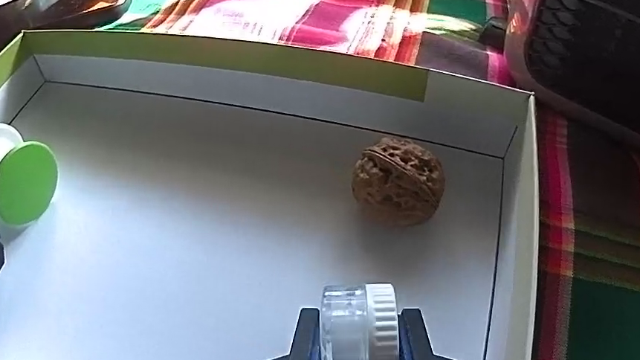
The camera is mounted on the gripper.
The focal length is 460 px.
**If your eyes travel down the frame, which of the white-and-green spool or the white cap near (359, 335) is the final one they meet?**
the white cap

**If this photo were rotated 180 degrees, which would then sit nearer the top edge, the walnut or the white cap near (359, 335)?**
the white cap

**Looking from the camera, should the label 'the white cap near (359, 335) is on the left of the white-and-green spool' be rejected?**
yes

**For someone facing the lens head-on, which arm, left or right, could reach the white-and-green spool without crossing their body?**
right

